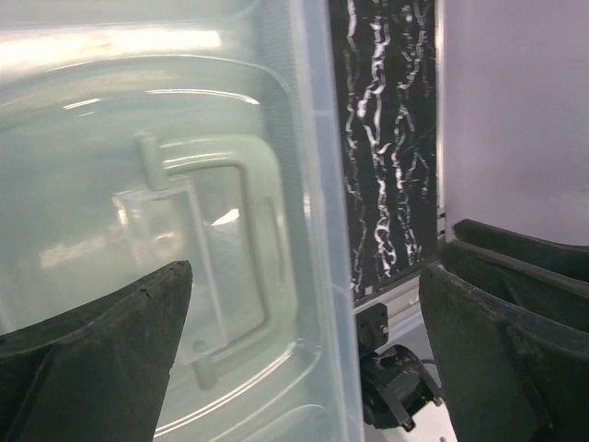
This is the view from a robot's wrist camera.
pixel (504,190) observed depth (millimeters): 568
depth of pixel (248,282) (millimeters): 196
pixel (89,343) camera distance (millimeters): 83
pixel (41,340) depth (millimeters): 77
